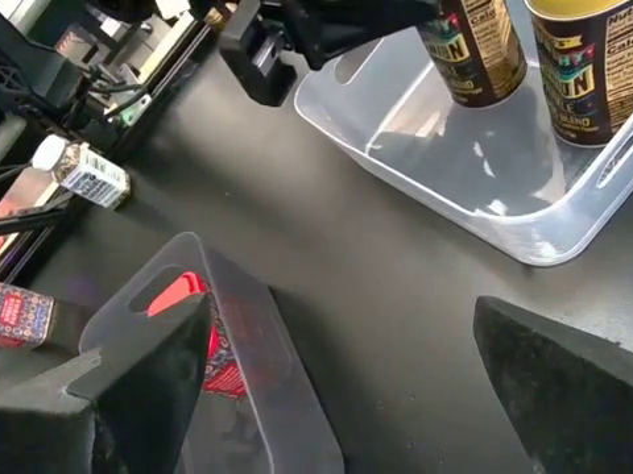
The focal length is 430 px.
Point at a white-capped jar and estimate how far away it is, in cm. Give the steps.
Location: (83, 171)
Edge pixels: (70, 190), (95, 153)
Size in the image = √((95 - 70)² + (190 - 153)²) = 45 px
Real size ≈ 5.6 cm
Depth = focal length × real size / size in the image = 430 × 5.6 / 45 = 53.5 cm
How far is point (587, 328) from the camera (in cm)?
21.8
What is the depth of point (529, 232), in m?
0.193
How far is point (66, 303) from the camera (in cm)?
56.1
